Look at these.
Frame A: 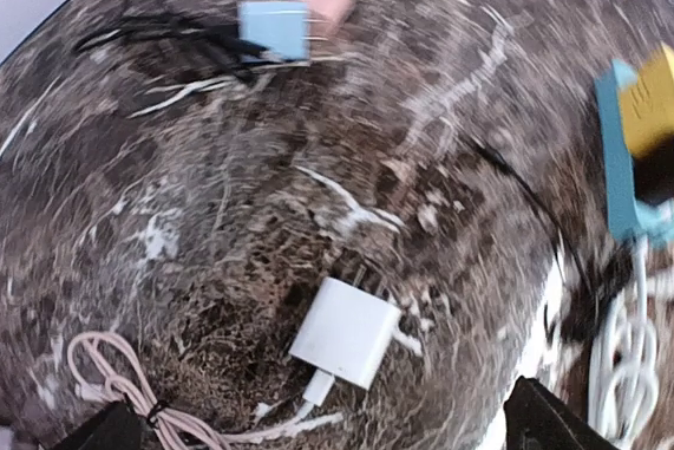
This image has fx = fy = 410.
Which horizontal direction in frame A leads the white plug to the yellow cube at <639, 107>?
right
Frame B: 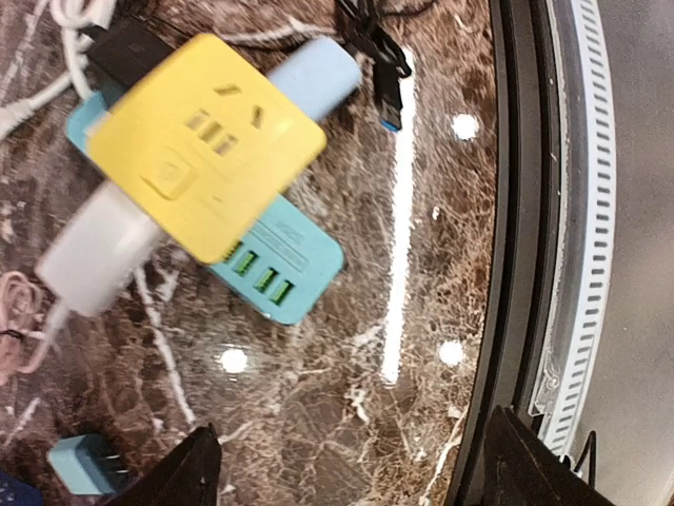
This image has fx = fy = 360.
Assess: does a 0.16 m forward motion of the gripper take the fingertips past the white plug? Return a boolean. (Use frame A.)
true
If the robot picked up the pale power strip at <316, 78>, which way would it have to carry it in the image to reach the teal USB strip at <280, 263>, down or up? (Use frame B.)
down
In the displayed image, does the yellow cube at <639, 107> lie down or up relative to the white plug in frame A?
up
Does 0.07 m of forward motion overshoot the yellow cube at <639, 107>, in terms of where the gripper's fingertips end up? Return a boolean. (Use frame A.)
false
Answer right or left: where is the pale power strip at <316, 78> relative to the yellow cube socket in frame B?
right
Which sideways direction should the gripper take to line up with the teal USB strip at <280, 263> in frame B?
left
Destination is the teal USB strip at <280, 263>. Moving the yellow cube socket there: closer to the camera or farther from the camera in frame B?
farther
